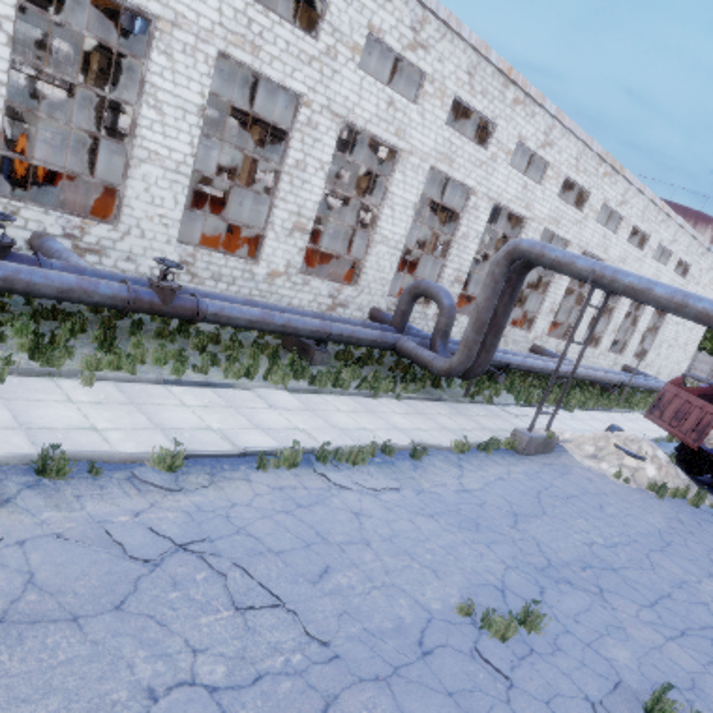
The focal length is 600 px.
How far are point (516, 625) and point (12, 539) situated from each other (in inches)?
239

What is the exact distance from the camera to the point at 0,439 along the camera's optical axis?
28.1 ft

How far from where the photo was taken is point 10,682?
4.85 m

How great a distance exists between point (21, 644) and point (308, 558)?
3493mm

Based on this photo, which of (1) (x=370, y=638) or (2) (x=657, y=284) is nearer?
(1) (x=370, y=638)

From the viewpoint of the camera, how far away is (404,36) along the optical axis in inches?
839

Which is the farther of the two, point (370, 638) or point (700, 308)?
point (700, 308)

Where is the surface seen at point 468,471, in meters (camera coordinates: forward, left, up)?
(13.24, -2.56, -2.65)

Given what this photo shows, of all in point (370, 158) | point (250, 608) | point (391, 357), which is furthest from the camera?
point (370, 158)

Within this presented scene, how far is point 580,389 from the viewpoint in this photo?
1171 inches

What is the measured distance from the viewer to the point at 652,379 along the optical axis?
39.1m

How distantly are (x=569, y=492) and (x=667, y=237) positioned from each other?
3169cm

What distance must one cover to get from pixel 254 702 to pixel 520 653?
12.0 ft

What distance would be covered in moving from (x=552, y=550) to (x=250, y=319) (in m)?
9.39

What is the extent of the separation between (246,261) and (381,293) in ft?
20.7

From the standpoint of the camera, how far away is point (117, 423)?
10164 mm

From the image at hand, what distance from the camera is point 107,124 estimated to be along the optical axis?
1396 inches

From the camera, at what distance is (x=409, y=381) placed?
1896 cm

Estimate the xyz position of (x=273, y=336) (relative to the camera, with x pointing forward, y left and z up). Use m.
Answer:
(19.38, 2.51, 0.48)

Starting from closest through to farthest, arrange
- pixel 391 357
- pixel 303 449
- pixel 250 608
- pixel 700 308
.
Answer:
1. pixel 250 608
2. pixel 303 449
3. pixel 700 308
4. pixel 391 357

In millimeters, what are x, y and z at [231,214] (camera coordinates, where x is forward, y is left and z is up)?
(35261, 6575, 7395)

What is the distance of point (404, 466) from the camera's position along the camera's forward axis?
12.3 meters

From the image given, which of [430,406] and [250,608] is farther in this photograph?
[430,406]
